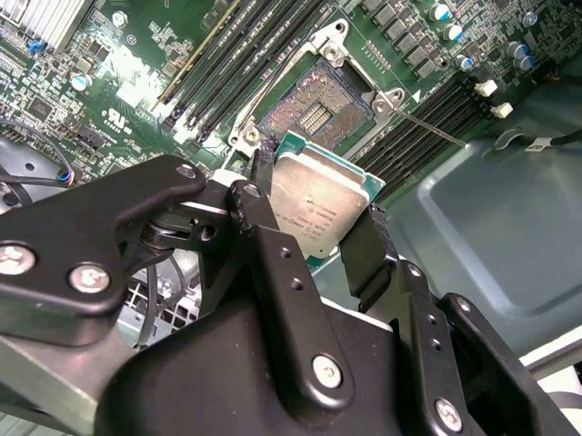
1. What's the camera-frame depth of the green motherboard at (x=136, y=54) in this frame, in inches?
Approx. 8.2 inches
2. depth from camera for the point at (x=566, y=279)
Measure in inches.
Approx. 6.2 inches
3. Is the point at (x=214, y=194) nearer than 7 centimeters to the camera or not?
No
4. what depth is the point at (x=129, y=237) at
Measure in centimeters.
Approx. 8.7 centimeters
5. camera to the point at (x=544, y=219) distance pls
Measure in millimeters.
Approx. 182 millimeters
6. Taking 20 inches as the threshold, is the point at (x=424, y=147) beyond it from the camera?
No
